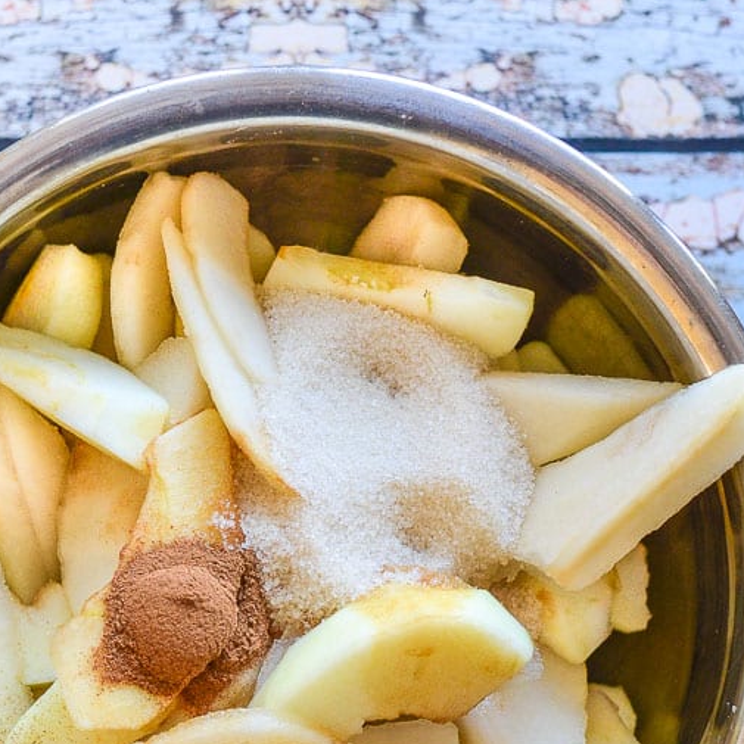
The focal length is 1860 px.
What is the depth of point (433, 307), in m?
0.359
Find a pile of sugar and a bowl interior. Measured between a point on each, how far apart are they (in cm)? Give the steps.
Pile of sugar: at (376, 458), depth: about 36.0 cm
Bowl interior: at (654, 666), depth: about 37.7 cm
Offset across the image: about 7.0 cm
Depth offset = 37.7 - 36.0 = 1.7 cm
Total distance = sqrt(offset across the image^2 + depth offset^2) = sqrt(7.0^2 + 1.7^2) = 7.2 cm
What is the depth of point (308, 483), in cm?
35.7
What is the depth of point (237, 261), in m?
0.367
